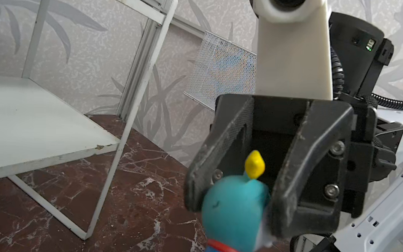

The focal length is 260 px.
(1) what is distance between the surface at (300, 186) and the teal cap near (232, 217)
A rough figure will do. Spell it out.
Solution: twenty-eight millimetres
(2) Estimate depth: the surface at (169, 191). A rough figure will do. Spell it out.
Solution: six hundred thirty-six millimetres
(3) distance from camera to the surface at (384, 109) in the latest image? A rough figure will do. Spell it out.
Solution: two hundred ninety-two millimetres
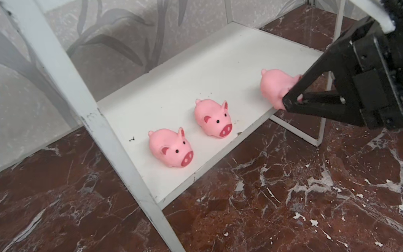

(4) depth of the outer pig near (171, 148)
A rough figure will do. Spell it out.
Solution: two hundred forty-eight millimetres
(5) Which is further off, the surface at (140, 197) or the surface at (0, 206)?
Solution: the surface at (0, 206)
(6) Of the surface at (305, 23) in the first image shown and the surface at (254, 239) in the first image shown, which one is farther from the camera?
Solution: the surface at (305, 23) in the first image shown
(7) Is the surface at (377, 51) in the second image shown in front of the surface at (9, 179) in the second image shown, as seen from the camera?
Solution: yes
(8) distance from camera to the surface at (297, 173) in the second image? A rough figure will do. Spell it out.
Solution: four hundred nine millimetres
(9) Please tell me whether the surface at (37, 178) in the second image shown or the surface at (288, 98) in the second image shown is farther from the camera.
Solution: the surface at (37, 178) in the second image shown
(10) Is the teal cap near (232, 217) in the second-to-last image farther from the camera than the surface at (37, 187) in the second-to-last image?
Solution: no
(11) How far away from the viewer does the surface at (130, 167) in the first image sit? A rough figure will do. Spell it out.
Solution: six hundred fifty-eight millimetres
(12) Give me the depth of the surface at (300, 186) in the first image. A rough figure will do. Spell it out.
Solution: ninety millimetres
